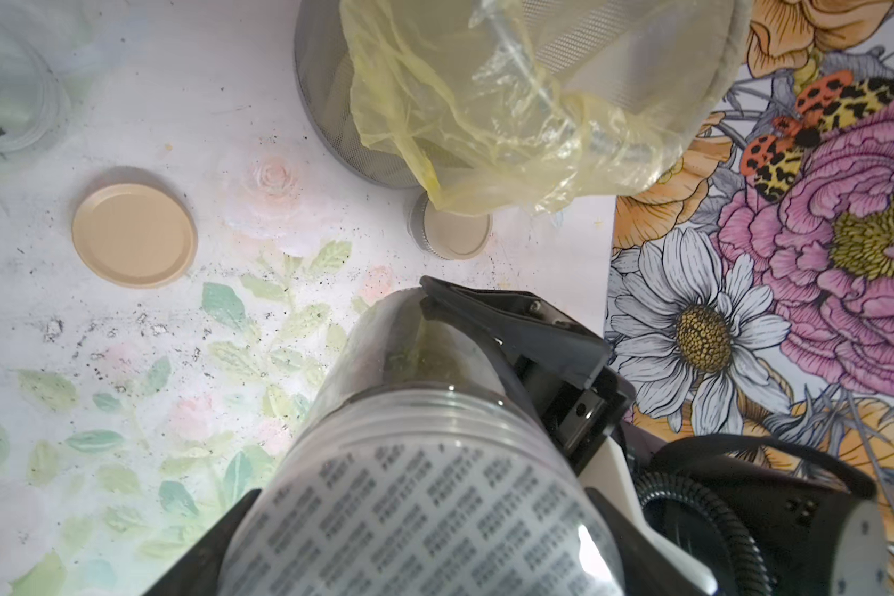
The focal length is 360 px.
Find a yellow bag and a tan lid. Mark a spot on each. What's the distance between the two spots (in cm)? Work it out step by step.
Yellow bag: pixel (538, 103), depth: about 14.7 cm
Tan lid: pixel (133, 229), depth: about 28.9 cm
Offset across the image: about 28.3 cm
Depth offset = 28.9 - 14.7 = 14.2 cm
Straight-line distance = sqrt(offset across the image^2 + depth offset^2) = sqrt(28.3^2 + 14.2^2) = 31.7 cm
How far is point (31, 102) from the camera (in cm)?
26.4
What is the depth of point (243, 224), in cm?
34.4
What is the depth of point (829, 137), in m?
0.47
